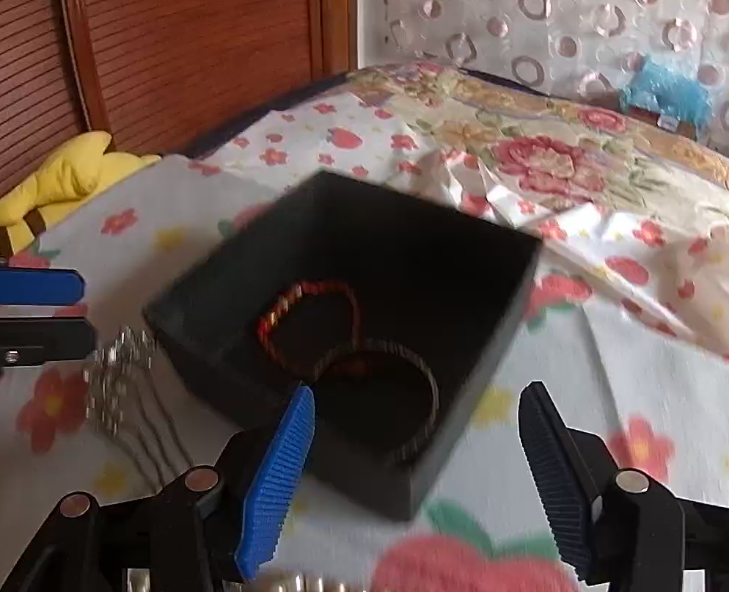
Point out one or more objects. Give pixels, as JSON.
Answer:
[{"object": "red-orange braided bracelet", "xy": [306, 311]}, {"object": "dark bracelet", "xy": [412, 388]}]

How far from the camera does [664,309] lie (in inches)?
21.82

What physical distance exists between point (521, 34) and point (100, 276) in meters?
1.926

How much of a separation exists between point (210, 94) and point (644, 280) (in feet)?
3.212

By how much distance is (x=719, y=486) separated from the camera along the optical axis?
0.473ft

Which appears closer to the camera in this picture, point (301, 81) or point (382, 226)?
point (382, 226)

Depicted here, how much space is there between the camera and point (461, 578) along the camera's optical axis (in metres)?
0.140

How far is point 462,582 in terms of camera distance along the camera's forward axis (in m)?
0.139

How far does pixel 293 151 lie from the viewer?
83.6 centimetres

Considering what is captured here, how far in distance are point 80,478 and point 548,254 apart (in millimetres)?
664

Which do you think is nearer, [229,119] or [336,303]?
[336,303]

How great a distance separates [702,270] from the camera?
0.563 metres

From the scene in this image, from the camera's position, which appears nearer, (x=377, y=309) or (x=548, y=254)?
(x=377, y=309)

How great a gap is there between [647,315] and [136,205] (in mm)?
636

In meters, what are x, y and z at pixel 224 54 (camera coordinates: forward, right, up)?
(0.922, -0.346, 0.559)

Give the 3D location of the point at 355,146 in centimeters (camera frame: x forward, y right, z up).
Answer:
(90.2, -2.3, 30.8)

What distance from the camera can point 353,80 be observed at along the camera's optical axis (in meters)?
1.151

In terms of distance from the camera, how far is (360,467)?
130 mm
